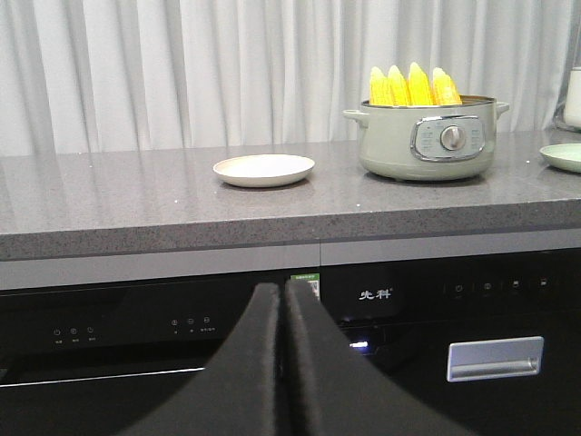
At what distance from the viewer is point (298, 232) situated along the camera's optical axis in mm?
669

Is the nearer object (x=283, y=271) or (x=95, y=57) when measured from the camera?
(x=283, y=271)

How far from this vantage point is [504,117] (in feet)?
4.266

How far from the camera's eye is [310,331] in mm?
90

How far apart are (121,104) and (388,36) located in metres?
0.734

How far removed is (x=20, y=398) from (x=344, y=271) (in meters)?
0.537

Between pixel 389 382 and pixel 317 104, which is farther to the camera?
pixel 317 104

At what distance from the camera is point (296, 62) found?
1196mm

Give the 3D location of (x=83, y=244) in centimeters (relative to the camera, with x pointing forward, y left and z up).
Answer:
(65.2, 28.0, -6.3)

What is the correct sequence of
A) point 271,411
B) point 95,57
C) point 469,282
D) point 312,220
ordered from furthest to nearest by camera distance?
point 95,57 > point 469,282 > point 312,220 > point 271,411

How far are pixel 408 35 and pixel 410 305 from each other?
0.791 metres

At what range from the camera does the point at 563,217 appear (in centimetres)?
68.8

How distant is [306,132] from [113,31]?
0.567m

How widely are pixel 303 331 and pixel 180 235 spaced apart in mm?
587

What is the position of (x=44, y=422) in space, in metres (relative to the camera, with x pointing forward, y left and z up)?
(0.722, 0.372, -0.352)

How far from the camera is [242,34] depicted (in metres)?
1.167

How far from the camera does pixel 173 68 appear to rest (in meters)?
1.205

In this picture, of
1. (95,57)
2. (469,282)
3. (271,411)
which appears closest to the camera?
(271,411)

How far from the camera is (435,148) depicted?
74.0 cm

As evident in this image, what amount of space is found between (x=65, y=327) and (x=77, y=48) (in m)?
0.800

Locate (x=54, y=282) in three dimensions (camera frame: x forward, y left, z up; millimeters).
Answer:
(665, 329, -118)

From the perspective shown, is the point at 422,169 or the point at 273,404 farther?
the point at 422,169

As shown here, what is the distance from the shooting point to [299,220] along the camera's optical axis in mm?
664
